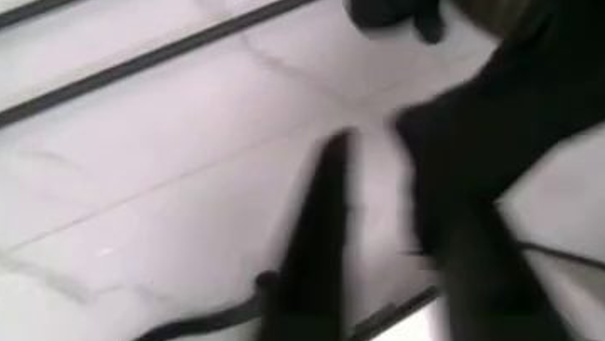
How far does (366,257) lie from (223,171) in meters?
0.213

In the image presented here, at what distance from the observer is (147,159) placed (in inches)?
28.30

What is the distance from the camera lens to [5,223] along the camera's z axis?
0.693 metres

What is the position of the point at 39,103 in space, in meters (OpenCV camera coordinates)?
(-0.340, -0.087, 0.734)

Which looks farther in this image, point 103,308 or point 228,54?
point 228,54

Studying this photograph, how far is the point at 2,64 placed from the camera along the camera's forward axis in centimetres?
75.1

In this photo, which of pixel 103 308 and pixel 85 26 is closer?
pixel 103 308

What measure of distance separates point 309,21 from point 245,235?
31.4cm

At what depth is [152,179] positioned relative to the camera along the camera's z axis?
2.335 ft

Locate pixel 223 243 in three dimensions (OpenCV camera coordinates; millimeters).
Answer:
(-97, 91, 691)

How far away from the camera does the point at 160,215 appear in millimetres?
699

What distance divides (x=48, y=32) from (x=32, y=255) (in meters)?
0.302

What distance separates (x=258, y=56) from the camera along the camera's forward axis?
2.500ft

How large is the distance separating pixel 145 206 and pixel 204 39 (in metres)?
0.241

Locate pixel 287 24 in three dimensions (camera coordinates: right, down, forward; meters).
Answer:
(-0.020, -0.205, 0.775)

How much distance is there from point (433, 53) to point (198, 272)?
43.4cm

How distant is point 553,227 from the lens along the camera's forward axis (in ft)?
2.303

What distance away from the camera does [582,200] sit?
2.347ft

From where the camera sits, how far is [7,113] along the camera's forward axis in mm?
729

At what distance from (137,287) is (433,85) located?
1.523 feet
